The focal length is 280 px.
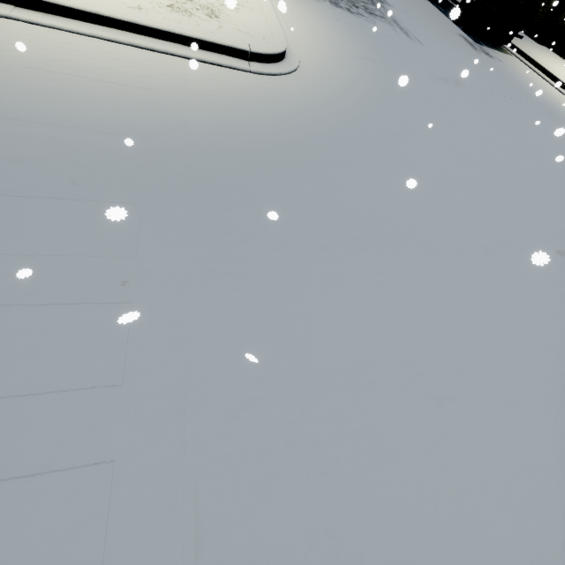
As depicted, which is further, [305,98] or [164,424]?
[305,98]

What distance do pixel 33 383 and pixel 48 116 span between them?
12.5ft

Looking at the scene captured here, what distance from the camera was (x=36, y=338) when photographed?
8.28 ft

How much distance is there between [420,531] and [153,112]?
6385 millimetres

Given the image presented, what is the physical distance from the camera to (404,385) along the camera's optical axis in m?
3.21

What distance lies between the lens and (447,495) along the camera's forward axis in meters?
2.72

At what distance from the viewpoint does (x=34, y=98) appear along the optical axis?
162 inches

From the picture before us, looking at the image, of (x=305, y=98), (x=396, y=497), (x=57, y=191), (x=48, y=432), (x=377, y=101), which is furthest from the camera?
(x=377, y=101)

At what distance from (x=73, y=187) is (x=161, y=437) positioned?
3102 mm

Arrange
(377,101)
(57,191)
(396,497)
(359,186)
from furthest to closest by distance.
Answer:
(377,101) > (359,186) > (57,191) > (396,497)

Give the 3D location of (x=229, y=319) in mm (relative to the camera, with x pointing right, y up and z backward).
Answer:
(-584, -401, -3090)

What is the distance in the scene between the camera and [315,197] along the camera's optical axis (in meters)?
4.57

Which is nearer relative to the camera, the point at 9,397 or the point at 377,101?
the point at 9,397

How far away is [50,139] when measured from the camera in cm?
376

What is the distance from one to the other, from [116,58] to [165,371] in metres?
5.92

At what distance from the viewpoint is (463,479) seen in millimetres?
2832

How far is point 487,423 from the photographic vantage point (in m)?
3.24

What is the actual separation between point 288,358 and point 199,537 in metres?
1.58

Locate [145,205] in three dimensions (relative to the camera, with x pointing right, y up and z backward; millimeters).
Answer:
(-1748, 984, -3598)

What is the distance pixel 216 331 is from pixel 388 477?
7.14ft

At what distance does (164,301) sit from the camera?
300 cm

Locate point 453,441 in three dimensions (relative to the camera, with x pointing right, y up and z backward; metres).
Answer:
(1.82, -1.70, -3.01)
